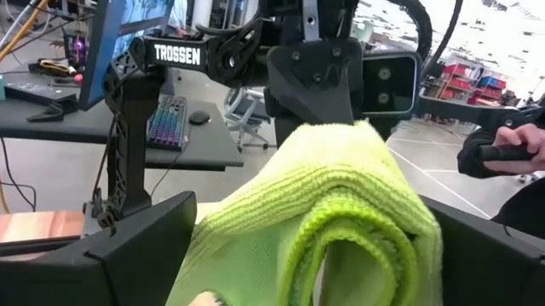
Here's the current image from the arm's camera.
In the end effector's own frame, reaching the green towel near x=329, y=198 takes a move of 0.2 inches to the right, 0.6 inches up and 1.0 inches back.
